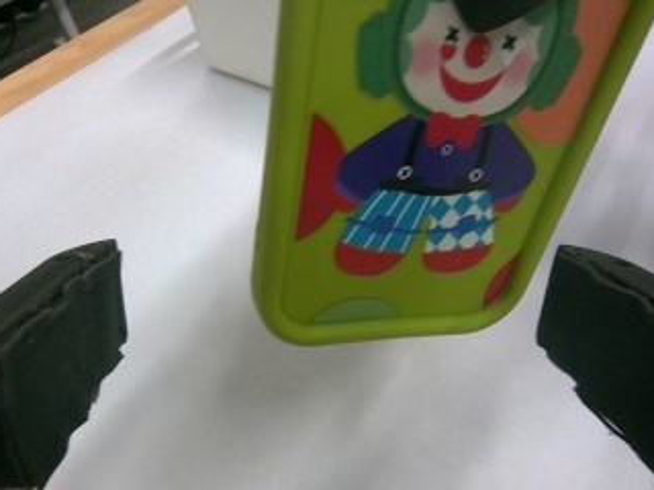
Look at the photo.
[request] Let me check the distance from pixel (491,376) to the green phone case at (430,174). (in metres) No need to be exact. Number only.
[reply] 0.13
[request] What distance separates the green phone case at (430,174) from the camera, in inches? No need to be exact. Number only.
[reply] 4
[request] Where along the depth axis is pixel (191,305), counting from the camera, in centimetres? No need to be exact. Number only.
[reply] 22
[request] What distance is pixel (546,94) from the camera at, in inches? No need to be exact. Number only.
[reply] 4
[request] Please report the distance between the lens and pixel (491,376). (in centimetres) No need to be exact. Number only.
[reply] 20
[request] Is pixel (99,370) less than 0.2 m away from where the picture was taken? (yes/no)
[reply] Yes
